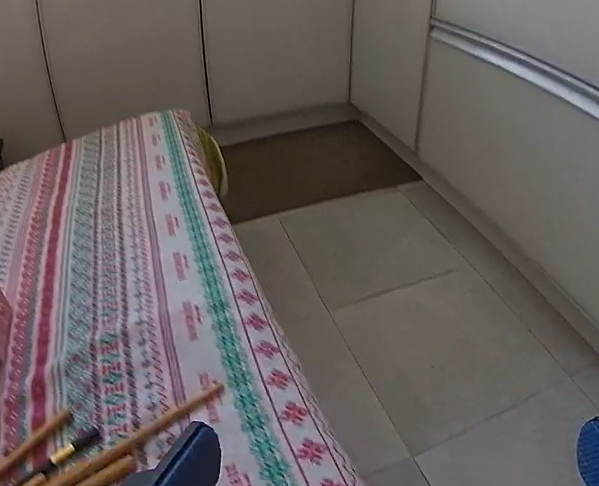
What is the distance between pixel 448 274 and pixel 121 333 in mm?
640

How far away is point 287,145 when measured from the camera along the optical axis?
49.77 inches

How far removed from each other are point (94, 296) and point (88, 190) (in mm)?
206

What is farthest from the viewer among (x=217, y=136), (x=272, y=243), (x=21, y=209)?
(x=217, y=136)

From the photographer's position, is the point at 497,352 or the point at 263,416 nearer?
the point at 263,416

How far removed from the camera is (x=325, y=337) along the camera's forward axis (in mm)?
718

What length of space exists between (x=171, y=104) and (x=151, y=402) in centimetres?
100.1

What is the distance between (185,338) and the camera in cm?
32.1

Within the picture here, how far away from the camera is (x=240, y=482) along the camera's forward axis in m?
0.231

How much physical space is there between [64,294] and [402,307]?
1.813 ft

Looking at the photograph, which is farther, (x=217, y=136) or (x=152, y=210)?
(x=217, y=136)

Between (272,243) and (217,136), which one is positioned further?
(217,136)

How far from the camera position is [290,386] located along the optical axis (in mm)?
282

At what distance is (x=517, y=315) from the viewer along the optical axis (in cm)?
71.3

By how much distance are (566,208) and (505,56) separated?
27.1 centimetres

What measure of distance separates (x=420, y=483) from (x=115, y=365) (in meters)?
0.418

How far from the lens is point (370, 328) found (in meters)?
0.725

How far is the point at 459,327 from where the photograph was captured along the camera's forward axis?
2.318ft

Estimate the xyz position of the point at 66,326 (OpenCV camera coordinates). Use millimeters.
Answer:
(-206, 63, 347)

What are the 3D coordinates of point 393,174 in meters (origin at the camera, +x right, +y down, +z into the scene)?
(0.232, -0.175, 1.105)

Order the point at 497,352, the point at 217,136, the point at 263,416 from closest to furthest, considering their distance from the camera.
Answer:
1. the point at 263,416
2. the point at 497,352
3. the point at 217,136

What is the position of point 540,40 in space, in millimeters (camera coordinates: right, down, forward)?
(336, -319, 551)

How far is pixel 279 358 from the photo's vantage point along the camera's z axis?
1.002 ft
